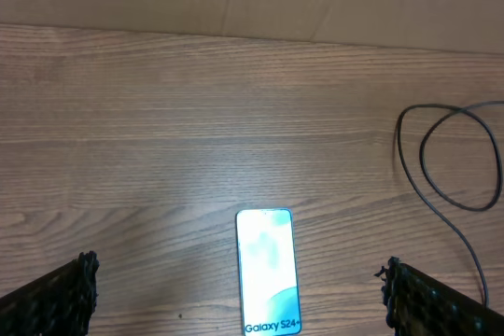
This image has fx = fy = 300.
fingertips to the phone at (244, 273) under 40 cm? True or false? True
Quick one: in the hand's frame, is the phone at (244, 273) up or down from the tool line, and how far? Down by 21.3 cm
